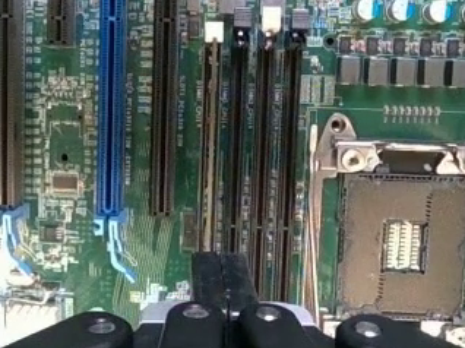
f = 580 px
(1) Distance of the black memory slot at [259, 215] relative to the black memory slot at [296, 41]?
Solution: 6.8 cm
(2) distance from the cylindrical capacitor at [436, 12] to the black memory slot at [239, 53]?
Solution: 7.4 cm
